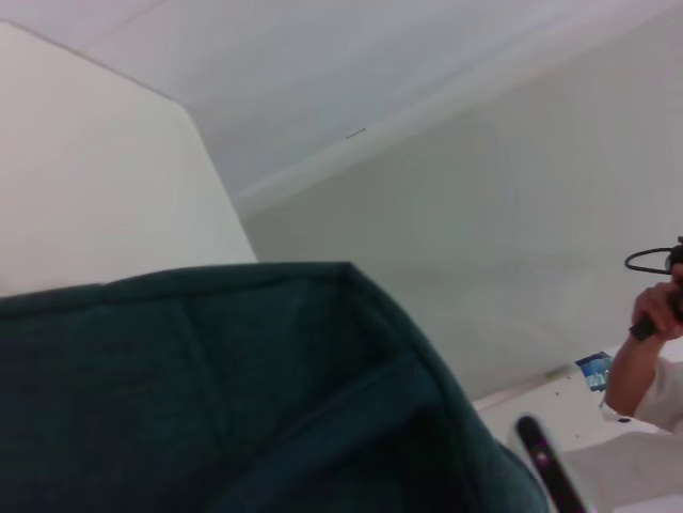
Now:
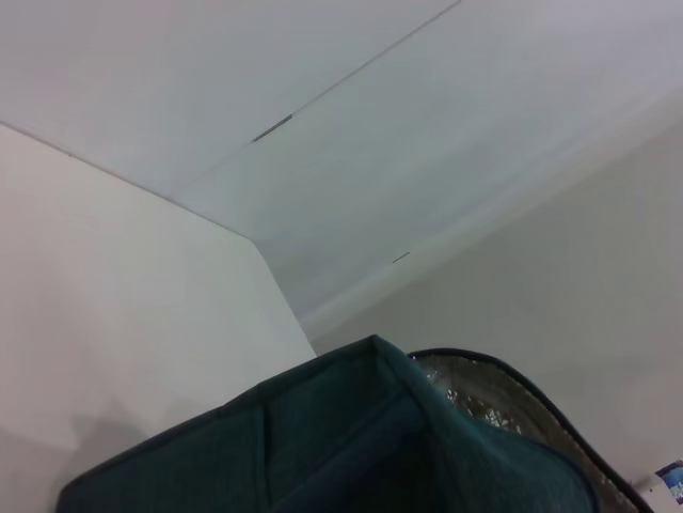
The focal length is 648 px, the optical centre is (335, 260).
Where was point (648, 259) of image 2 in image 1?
[604, 158]
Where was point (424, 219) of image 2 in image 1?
[379, 97]
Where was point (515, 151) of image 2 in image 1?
[483, 32]
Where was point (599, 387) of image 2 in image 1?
[535, 279]
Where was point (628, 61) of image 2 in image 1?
out of view
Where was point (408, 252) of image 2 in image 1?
[362, 130]
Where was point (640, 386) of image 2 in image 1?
[574, 281]
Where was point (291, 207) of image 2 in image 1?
[228, 74]
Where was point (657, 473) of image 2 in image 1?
[577, 363]
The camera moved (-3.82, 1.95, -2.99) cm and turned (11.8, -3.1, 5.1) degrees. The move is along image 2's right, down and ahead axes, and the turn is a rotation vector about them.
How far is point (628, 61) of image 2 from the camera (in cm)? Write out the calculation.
In image 1: out of view, so can't triangulate
Estimated depth ≈ 94.4 cm
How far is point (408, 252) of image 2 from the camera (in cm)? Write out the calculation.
In image 1: (362, 130)
Lens distortion: small
Without the rotation = (362, 130) rotated by (-11.8, 3.1, -5.1) degrees = (391, 261)
Disparity in x = 391 − 408 = -17 px
Pixels from centre = 391 − 335 = 56 px
Depth = (focal length × move right − pixels from centre × move ahead) / disparity = (648 × (-3.82) − 56 × (-2.99)) / (-17) = (-2475.36 − (-167.44)) / (-17) = -2307.92 / (-17) = 135.8 cm
